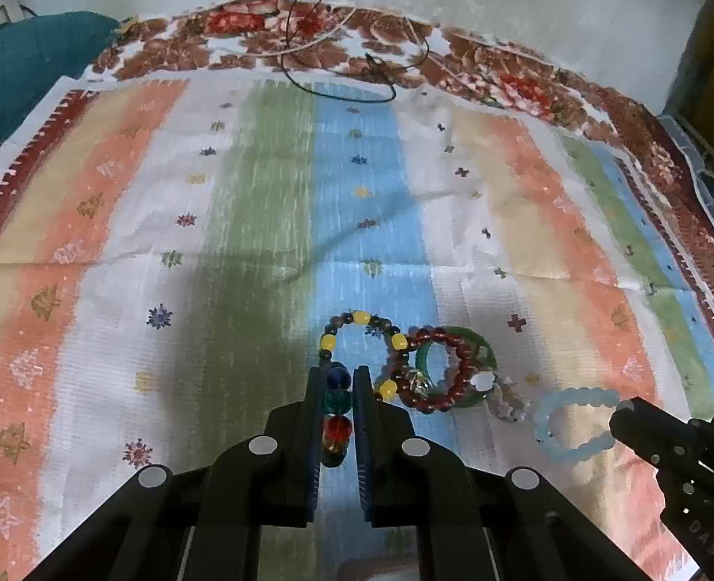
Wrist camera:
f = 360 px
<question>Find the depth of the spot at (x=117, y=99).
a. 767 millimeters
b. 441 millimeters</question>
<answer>b. 441 millimeters</answer>
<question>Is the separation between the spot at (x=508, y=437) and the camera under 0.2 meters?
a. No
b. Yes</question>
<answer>a. No</answer>
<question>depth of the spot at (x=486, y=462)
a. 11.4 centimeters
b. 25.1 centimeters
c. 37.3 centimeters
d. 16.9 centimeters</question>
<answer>b. 25.1 centimeters</answer>
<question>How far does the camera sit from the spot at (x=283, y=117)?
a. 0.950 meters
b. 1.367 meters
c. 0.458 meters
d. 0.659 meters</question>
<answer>c. 0.458 meters</answer>
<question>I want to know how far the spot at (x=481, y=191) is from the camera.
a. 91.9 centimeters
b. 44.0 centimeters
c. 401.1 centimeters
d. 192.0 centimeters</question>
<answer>b. 44.0 centimeters</answer>
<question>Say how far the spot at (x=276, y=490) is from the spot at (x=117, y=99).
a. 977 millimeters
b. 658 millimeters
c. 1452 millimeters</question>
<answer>b. 658 millimeters</answer>
